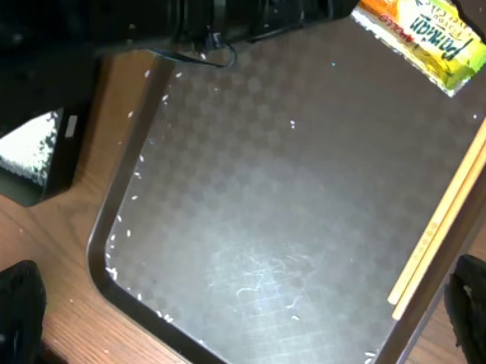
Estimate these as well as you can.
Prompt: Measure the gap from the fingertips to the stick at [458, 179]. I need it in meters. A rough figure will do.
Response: 0.27 m

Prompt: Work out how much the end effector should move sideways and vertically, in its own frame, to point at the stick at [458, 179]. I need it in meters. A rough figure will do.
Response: Right 0.16 m and down 0.08 m

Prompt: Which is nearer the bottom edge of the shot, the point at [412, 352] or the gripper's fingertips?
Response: The point at [412, 352]

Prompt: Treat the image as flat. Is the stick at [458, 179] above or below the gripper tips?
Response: Above

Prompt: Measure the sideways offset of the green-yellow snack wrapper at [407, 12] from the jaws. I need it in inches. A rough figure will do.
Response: Right 5 in

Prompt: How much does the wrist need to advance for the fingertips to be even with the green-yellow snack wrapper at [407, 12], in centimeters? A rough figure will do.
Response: 26 cm

